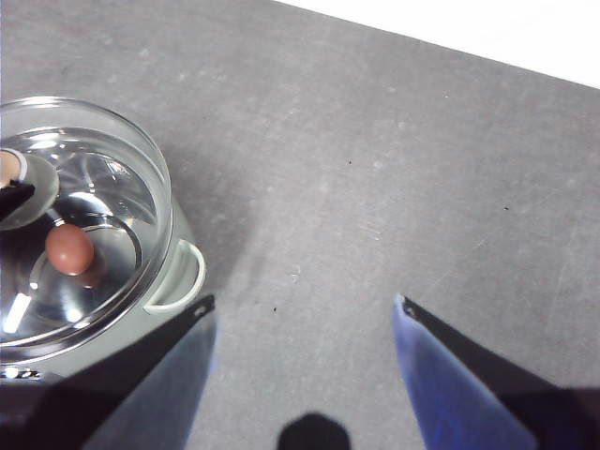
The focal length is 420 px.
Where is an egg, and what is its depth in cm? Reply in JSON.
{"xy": [69, 247], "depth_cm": 42.4}
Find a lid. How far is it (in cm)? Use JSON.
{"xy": [97, 172], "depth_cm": 44.8}
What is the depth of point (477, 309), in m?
0.512
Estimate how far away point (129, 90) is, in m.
0.632
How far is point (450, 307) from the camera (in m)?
0.512
